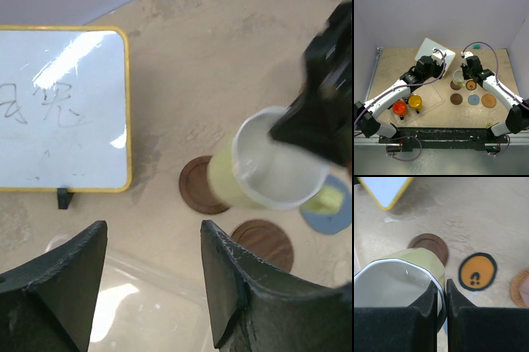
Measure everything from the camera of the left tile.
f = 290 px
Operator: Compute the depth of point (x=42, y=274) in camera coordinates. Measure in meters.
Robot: 0.077 m
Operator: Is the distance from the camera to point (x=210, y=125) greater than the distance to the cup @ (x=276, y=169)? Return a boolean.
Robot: true
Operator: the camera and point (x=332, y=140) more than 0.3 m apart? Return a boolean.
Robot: false
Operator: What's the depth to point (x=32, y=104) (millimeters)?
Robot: 364 mm
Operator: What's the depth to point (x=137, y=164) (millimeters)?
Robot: 435 mm
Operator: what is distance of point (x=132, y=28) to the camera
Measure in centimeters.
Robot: 52.0 cm
